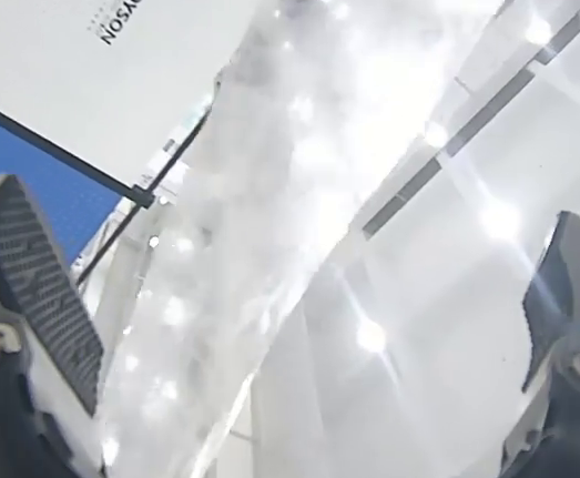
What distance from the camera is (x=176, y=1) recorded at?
2009 mm

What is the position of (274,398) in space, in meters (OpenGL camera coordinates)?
(-0.181, -1.944, -6.653)

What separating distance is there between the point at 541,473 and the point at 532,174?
549.4 centimetres

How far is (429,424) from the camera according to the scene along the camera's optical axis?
16.605 feet

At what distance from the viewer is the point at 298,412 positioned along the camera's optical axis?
20.614 ft

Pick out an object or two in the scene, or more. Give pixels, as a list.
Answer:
- clear tape strip [372, 51]

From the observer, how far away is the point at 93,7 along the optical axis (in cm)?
200.0

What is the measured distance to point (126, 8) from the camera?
2009 mm

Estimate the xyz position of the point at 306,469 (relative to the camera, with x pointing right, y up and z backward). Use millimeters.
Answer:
(186, -2513, -5975)

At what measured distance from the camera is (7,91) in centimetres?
215.6

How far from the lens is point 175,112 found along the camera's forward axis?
2.263 metres

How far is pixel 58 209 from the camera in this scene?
97.07 inches
